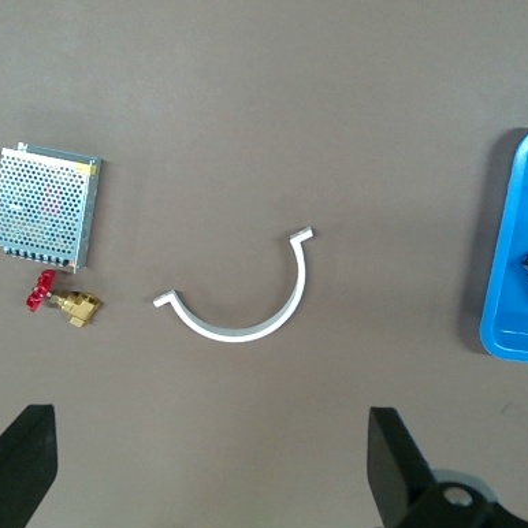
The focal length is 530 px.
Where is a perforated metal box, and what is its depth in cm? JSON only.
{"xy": [47, 188], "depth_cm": 57.8}
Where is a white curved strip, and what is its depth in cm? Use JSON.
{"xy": [233, 335], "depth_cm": 61.7}
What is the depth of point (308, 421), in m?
0.652
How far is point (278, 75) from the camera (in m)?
0.583
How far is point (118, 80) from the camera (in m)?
0.589
